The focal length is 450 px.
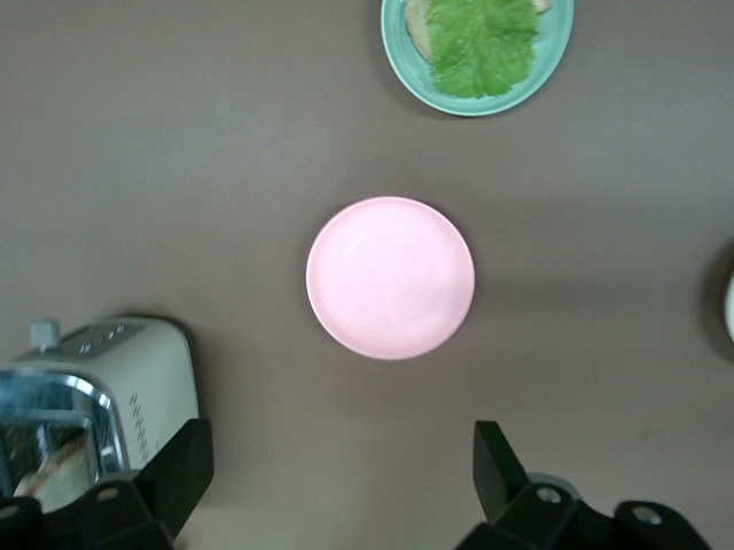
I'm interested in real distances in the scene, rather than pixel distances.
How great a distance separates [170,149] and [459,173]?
0.346m

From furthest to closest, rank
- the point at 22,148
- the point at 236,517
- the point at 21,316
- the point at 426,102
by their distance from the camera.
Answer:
1. the point at 236,517
2. the point at 21,316
3. the point at 22,148
4. the point at 426,102

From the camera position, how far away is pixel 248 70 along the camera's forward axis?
507mm

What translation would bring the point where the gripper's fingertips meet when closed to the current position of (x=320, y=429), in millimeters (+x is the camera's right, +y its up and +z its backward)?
(-57, -140, -438)

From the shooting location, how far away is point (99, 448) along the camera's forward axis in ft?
1.388

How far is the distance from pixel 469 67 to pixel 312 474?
0.554 m

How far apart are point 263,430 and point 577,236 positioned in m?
0.477

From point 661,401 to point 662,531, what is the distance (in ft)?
1.914

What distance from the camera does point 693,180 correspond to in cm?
50.9

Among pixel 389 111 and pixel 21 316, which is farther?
pixel 21 316

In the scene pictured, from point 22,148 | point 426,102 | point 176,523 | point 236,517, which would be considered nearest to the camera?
point 176,523

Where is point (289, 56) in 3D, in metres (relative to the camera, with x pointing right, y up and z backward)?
(-0.092, 0.254, -0.502)

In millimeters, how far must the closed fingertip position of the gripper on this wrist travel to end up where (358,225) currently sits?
391

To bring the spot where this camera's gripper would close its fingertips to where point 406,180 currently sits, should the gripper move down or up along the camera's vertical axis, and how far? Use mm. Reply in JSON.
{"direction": "up", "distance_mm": 180}

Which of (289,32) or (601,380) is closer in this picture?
(289,32)

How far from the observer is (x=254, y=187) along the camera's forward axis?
0.536 metres

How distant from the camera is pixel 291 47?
0.499 meters

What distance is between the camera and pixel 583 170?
20.19 inches

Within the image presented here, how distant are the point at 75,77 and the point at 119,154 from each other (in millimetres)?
98

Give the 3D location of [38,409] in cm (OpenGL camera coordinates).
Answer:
(-31.6, -12.4, -41.9)

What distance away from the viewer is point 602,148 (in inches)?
19.93

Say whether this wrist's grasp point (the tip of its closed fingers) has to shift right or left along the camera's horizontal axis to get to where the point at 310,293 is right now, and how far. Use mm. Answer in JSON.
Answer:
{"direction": "left", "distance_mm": 63}

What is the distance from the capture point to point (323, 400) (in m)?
0.592

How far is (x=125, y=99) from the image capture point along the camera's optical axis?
52.0 cm

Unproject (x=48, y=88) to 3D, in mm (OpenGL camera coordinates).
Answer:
(-381, 227, -522)

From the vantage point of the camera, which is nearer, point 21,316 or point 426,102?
point 426,102

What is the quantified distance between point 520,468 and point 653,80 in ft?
1.753
